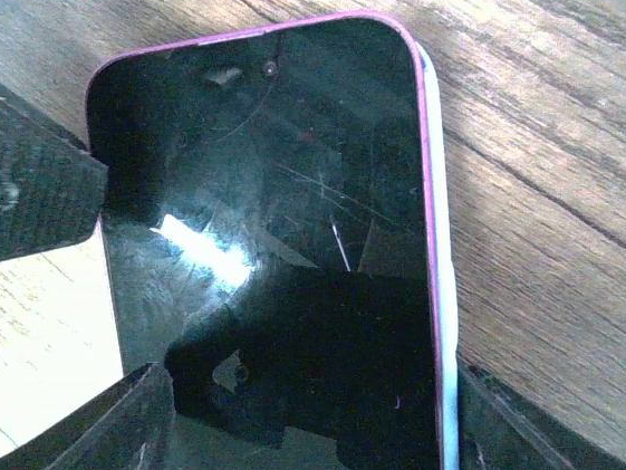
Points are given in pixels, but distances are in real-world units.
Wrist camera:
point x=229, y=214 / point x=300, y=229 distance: 15 mm
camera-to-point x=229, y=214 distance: 89 mm
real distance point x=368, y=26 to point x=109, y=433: 81 mm
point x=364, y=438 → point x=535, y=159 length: 68 mm
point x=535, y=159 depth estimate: 93 mm
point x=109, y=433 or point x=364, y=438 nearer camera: point x=109, y=433
